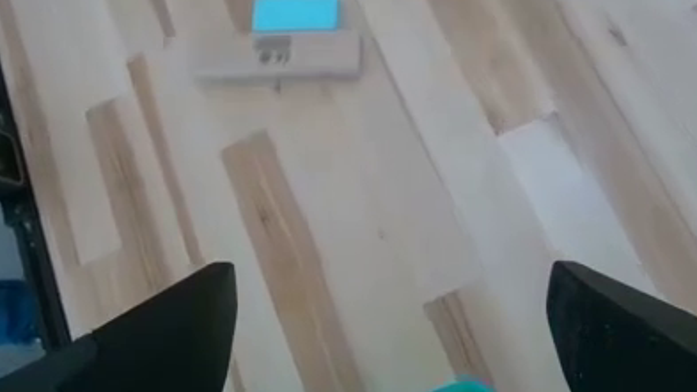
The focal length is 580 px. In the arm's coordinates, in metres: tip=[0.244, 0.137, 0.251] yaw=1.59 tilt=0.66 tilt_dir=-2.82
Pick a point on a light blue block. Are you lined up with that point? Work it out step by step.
Light blue block: pixel (288, 11)
Where the gripper would land if lowered straight down: (450, 328)
Gap right in the image: about -0.104 m
Gap up in the image: about 0.220 m
Image right, in the arm's axes = (cos(yaw), sin(yaw)) = (cos(1.59), sin(1.59)) = (-0.019, 1.000)
Image up, in the arm's axes = (-sin(yaw), cos(yaw)) = (-1.000, -0.019)
Move = gap right * image right + gap up * image up = -0.104 * (-0.019, 1.000) + 0.220 * (-1.000, -0.019) = (-0.218, -0.108) m
Goal = tip + move = (0.244, 0.137) + (-0.218, -0.108) = (0.026, 0.029) m
Length of the move = sqrt((-0.218)^2 + (-0.108)^2) = 0.243 m
Lined up (within 0.02 m)? 0.243 >= 0.02, so no
